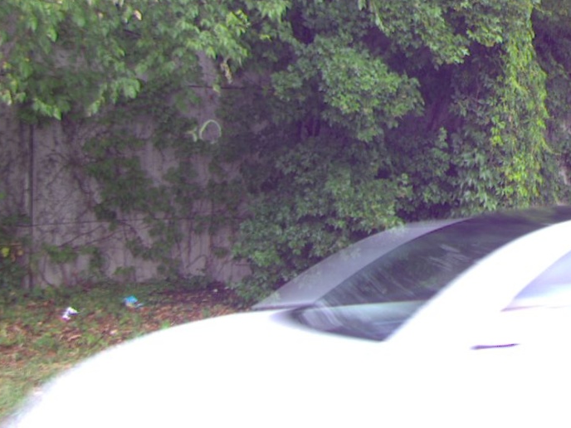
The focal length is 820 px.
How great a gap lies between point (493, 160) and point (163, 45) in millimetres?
3200

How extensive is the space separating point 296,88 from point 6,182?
12.0 feet

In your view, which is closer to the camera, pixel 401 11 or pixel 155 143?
pixel 401 11

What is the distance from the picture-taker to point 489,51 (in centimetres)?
779

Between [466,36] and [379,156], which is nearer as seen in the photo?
[466,36]

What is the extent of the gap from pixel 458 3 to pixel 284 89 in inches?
64.8

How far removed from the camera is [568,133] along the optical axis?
1095cm

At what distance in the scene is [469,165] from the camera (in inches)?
309

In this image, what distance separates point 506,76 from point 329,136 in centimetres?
185

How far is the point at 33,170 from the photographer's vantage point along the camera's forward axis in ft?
30.2

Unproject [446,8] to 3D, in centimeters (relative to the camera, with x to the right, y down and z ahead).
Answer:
(140, -172, 699)

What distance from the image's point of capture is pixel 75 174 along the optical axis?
9520 millimetres

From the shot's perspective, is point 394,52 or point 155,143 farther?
point 155,143

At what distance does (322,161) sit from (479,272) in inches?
123

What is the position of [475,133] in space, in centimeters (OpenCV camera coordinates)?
(182, -74, 772)

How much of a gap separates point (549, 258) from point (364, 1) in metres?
3.73

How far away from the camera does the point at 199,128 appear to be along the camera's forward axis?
10.1 metres

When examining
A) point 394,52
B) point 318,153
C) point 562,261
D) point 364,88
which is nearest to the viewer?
point 562,261

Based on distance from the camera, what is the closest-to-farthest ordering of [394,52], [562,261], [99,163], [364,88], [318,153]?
1. [562,261]
2. [364,88]
3. [394,52]
4. [318,153]
5. [99,163]

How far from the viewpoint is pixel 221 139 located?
33.0ft

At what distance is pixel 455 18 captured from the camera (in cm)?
702

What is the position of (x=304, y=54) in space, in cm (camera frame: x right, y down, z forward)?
(17, -131, 708)

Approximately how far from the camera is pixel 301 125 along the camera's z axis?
9.14 m
